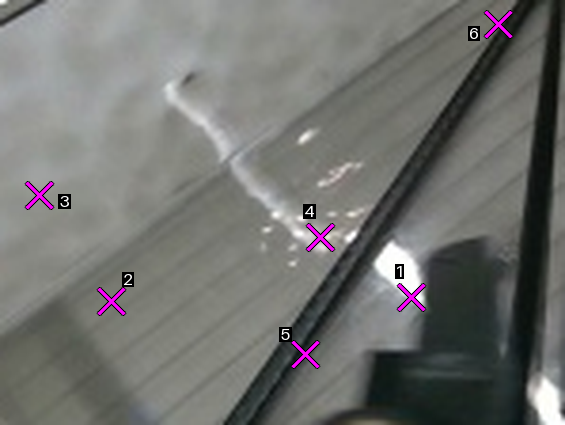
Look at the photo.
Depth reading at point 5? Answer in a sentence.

The camera sees point 5 at a depth of 20.0 cm.

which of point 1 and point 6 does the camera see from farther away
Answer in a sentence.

Of the two, point 1 and point 6, the farther is point 6.

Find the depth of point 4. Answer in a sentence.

Point 4 lies at roughly 21.7 cm from the camera.

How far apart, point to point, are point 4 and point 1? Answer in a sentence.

Taking depth into account, point 4 and point 1 are 3.0 cm apart.

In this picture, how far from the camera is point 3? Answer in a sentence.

The estimated depth of point 3 from the camera is 20.4 cm.

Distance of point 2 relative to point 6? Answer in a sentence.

distance from point 6 to point 2 is roughly 13.5 cm

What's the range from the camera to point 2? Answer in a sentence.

Point 2 lies at roughly 22.1 cm from the camera.

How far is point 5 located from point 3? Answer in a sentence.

Point 5 and point 3 are 7.1 cm apart.

